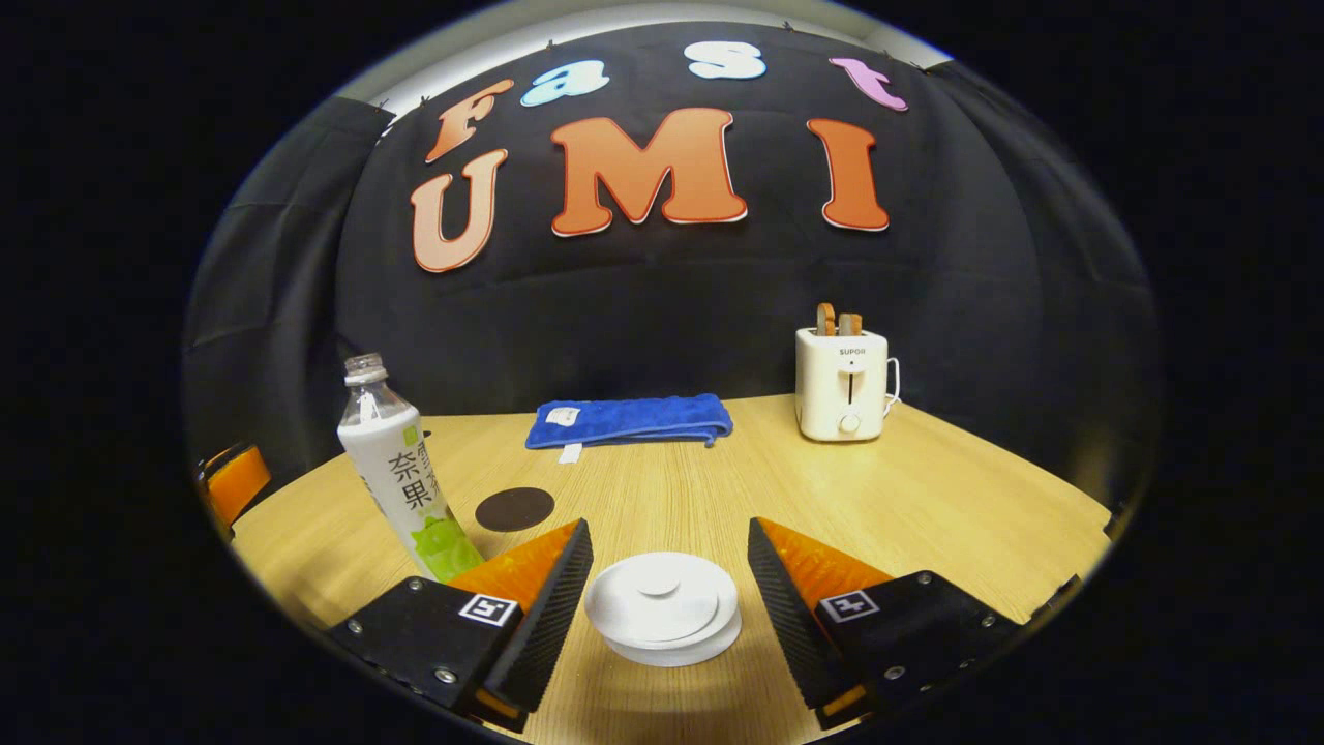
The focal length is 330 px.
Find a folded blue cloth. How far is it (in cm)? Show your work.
Position in the image: (629, 420)
Opposite edges: (531, 428), (730, 420)
Apparent size = √((730 − 531)² + (428 − 420)²) = 199 px
Actual size ≈ 35.3 cm
Distance = focal length × actual size ÷ apparent size = 330 × 35.3 ÷ 199 = 58.5 cm
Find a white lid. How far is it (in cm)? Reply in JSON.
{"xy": [658, 595], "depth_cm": 13.2}
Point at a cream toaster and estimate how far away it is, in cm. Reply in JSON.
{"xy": [843, 383], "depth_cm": 41.0}
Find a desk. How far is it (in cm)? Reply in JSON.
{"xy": [931, 497], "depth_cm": 24.6}
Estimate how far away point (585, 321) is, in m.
0.638
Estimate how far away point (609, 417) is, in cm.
57.3
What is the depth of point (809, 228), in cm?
54.9
